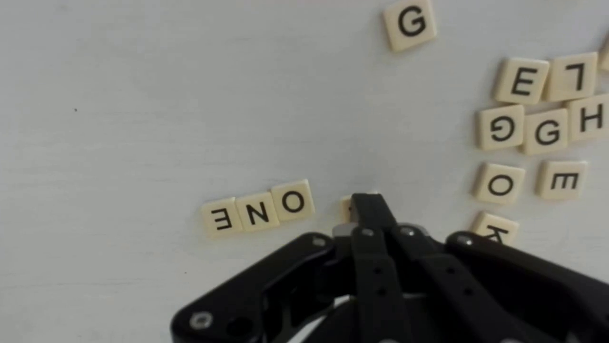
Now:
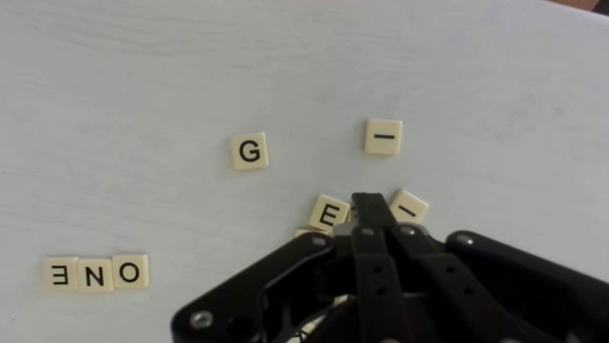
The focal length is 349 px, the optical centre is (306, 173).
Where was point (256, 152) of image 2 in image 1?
[420, 21]
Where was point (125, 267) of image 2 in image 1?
[288, 197]
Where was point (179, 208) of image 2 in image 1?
[334, 118]
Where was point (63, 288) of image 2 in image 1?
[228, 232]
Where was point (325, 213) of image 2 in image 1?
[518, 81]
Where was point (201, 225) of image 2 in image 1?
[363, 132]
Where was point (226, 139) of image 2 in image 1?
[379, 11]
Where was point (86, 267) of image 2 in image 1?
[247, 206]
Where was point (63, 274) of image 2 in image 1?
[225, 217]
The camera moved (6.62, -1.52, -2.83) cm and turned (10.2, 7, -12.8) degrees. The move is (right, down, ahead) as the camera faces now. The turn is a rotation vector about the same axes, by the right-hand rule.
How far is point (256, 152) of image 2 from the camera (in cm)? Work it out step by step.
Same point in image 1: (420, 21)
Lens distortion: small
Corrected for the turn = (420, 21) rotated by (-10.2, -7, 12.8) degrees = (391, 115)
Shift in x = 391 - 256 = 135 px
Pixels from centre = 391 - 306 = 85 px
Depth = (focal length * move right - pixels from centre * move ahead) / shift = (349 * 6.62 - 85 * (-2.83)) / 135 = (2310.38 - (-240.55)) / 135 = 2550.93 / 135 = 18.9 cm
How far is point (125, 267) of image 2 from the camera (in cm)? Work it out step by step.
Same point in image 1: (288, 197)
Lens distortion: small
Corrected for the turn = (288, 197) rotated by (-10.2, -7, 12.8) degrees = (232, 252)
Shift in x = 232 - 125 = 107 px
Pixels from centre = 232 - 306 = -74 px
Depth = (focal length * move right - pixels from centre * move ahead) / shift = (349 * 6.62 - (-74) * (-2.83)) / 107 = (2310.38 - 209.42) / 107 = 2100.96 / 107 = 19.6 cm
